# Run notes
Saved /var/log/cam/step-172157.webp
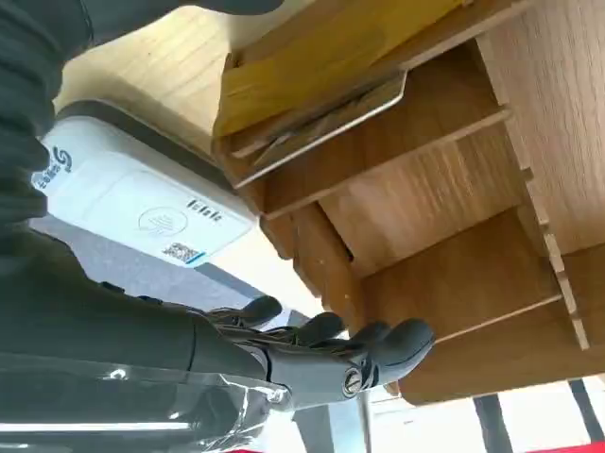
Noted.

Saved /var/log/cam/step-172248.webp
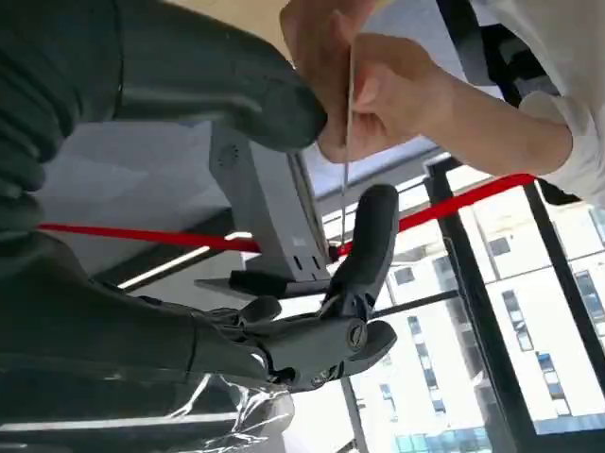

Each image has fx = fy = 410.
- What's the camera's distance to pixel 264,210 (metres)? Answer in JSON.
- {"estimate_m": 1.272}
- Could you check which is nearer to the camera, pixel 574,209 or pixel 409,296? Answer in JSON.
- {"estimate": "pixel 574,209"}
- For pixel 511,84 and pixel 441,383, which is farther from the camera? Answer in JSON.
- {"estimate": "pixel 441,383"}
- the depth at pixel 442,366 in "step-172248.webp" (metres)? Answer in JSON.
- {"estimate_m": 3.365}
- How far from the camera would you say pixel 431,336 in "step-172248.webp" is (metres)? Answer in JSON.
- {"estimate_m": 3.467}
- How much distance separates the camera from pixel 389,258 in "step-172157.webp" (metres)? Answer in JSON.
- {"estimate_m": 0.230}
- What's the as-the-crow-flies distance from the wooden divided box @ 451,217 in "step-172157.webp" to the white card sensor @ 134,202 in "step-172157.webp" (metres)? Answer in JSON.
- {"estimate_m": 0.177}
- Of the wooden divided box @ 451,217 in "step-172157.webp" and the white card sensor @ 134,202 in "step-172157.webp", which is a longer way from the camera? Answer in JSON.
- {"estimate": "white card sensor"}
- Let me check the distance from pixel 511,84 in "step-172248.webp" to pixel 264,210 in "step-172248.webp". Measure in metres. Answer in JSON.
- {"estimate_m": 0.756}
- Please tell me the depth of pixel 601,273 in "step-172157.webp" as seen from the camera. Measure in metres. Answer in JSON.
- {"estimate_m": 0.196}
